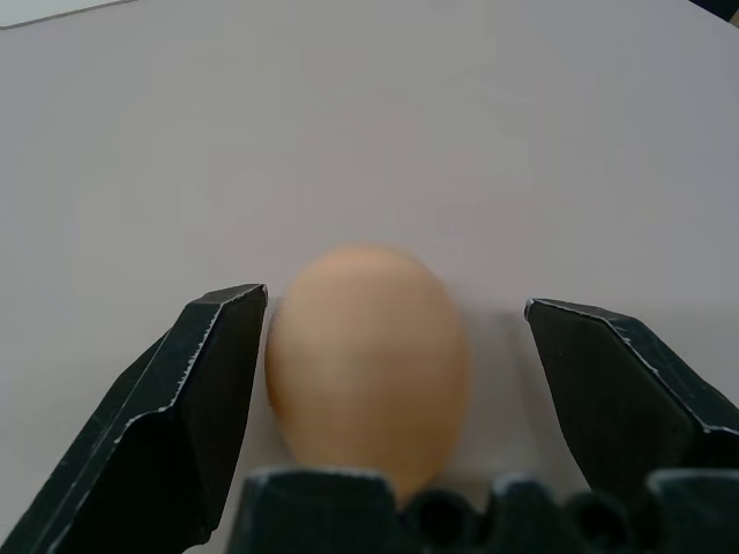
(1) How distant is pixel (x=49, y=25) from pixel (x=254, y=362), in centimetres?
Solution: ~18.8 centimetres
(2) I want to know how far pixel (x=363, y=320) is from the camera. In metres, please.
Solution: ~0.082 metres
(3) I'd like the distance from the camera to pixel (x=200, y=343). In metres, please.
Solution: ~0.066 metres
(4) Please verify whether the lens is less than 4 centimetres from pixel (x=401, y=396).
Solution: Nope
